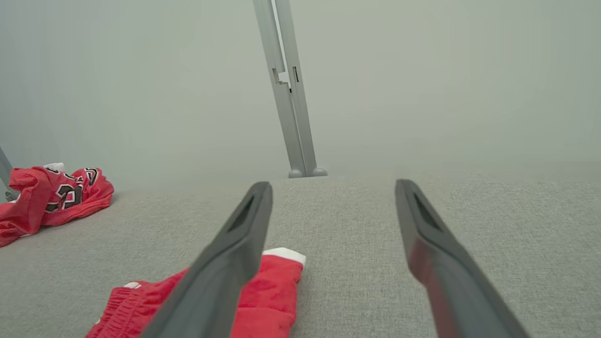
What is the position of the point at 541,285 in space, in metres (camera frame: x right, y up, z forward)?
(0.194, -0.094, 0.234)

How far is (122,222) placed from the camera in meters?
0.460

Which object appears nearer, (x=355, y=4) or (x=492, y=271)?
(x=492, y=271)

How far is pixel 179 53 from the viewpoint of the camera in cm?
77.3

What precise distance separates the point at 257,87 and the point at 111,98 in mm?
426

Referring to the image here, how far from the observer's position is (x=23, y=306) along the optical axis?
0.333m

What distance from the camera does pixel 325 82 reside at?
28.41 inches

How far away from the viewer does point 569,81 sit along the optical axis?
0.601 meters

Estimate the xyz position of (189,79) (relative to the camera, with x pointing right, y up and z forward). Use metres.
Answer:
(-0.278, 0.226, 0.795)

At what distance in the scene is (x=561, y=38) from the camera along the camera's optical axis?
573mm

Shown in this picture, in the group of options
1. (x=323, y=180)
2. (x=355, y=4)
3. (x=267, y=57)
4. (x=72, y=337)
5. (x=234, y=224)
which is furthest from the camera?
(x=267, y=57)

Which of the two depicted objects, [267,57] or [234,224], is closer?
[234,224]

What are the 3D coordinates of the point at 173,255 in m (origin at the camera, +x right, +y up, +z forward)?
(-0.143, -0.097, 0.361)

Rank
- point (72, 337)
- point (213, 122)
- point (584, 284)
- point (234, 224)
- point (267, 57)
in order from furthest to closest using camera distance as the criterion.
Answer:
point (213, 122), point (267, 57), point (72, 337), point (584, 284), point (234, 224)

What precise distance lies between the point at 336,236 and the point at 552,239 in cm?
20.8

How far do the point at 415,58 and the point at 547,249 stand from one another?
1.635 ft

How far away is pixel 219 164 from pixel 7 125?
0.719 metres

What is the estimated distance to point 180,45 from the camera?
76.3cm

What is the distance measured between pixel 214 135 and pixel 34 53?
0.548 m

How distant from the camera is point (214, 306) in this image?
6.8 cm

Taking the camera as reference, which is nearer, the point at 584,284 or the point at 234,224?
the point at 234,224

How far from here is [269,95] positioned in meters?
0.767

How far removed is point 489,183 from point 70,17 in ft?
3.297
